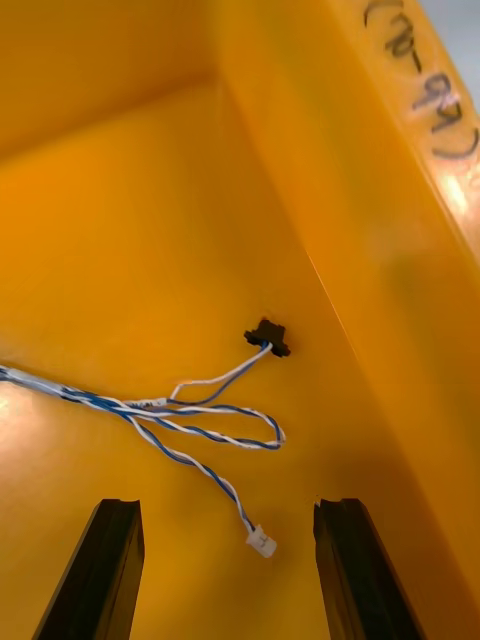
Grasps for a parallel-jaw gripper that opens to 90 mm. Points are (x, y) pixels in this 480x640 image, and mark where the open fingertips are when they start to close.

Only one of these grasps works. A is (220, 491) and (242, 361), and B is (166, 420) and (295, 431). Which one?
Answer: A

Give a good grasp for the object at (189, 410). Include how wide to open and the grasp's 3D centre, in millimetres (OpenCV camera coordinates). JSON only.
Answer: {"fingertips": [[215, 477], [239, 374]], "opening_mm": 33, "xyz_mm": [-1, 34, 125]}

